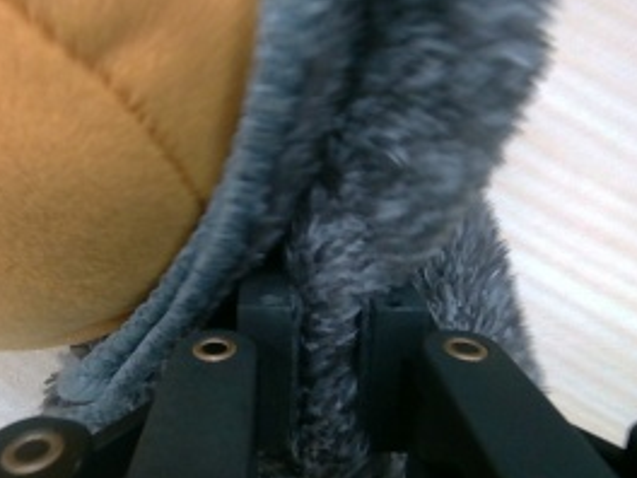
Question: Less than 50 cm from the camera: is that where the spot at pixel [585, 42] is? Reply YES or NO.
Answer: YES

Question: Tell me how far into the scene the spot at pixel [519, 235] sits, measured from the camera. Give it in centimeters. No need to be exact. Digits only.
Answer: 16

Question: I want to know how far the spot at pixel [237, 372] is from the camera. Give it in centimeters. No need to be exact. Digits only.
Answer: 6

